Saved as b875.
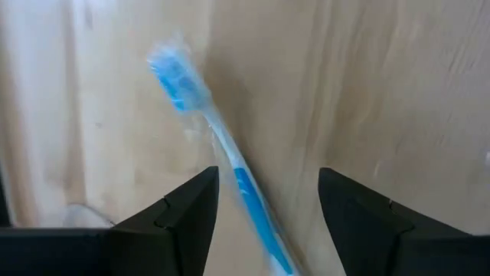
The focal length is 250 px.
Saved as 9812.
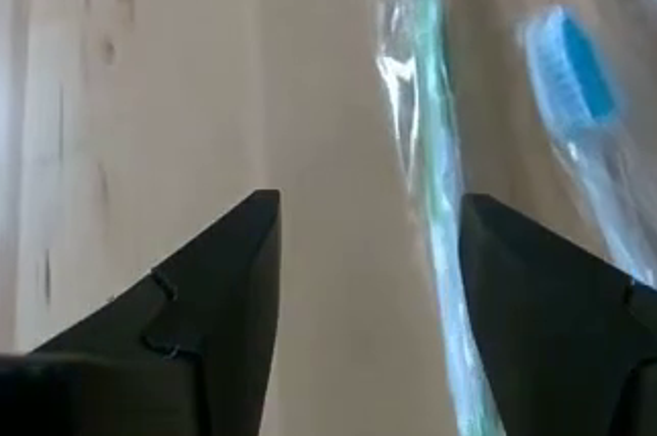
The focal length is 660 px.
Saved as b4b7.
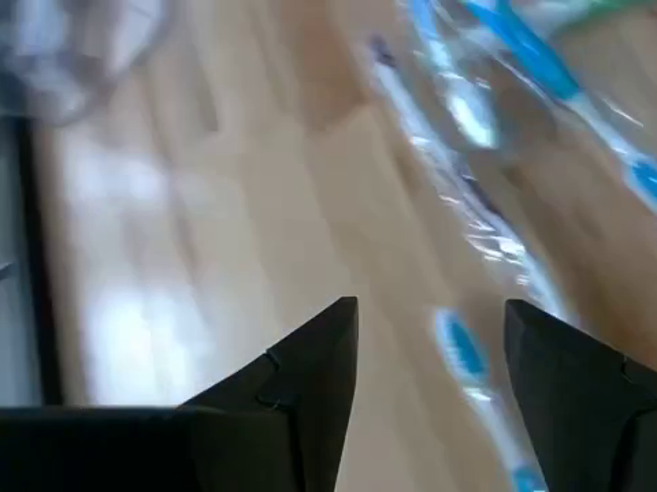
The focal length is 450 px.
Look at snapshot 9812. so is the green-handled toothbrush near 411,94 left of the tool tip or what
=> No.
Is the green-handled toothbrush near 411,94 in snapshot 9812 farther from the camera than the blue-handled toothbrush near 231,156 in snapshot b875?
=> Yes.
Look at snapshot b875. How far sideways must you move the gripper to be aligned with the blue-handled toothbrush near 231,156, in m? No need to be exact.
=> Left 0.02 m.
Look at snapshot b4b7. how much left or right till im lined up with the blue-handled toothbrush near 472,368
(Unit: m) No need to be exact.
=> Right 0.02 m.
